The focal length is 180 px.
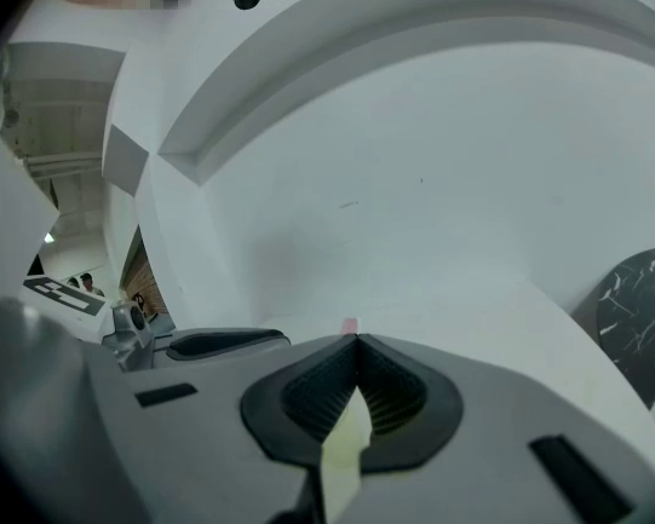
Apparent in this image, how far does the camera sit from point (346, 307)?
51.5cm

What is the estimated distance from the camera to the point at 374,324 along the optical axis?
0.493 metres

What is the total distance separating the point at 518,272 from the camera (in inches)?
11.26

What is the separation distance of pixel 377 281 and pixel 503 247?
0.309 metres

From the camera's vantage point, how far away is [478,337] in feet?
1.196

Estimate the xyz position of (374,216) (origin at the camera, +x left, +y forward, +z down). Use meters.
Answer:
(-0.107, 0.398, -0.105)

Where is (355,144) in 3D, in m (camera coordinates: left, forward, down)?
(-0.057, 0.362, -0.265)

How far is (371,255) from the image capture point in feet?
1.420

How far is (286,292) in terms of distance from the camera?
59.8cm

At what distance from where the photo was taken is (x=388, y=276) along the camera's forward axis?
43.1cm

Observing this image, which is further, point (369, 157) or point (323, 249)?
point (323, 249)

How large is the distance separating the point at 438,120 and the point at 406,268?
33.8 cm

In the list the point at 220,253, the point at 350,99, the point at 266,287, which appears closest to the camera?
the point at 350,99

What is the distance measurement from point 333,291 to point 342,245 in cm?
13.9

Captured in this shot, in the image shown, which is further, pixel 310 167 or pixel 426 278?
pixel 310 167

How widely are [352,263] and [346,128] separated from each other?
12.84 inches

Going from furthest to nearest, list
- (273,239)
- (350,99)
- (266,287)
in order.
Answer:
(266,287) > (273,239) > (350,99)

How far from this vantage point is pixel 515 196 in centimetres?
24.7

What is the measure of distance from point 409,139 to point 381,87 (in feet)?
0.465

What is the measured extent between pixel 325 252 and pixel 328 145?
0.880 ft

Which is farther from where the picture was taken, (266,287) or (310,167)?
(266,287)

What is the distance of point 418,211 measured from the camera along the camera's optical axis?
35.2 cm

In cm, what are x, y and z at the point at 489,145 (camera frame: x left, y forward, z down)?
(-32.2, 24.0, -23.5)
